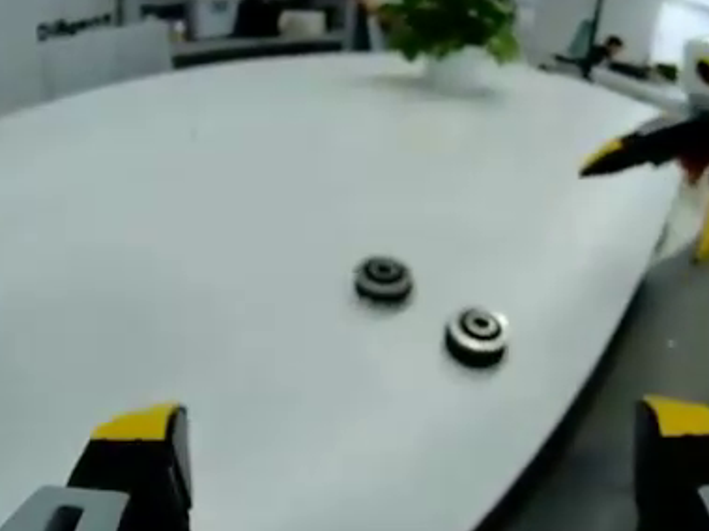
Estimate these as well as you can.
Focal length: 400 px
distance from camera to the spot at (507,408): 221 millimetres
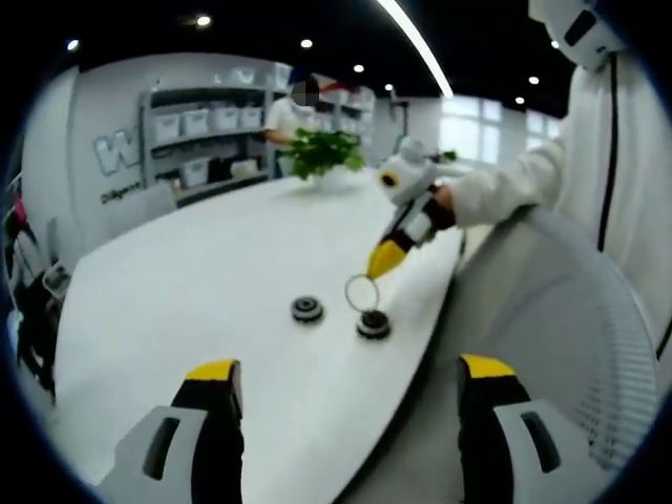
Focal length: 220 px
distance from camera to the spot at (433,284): 362 millimetres
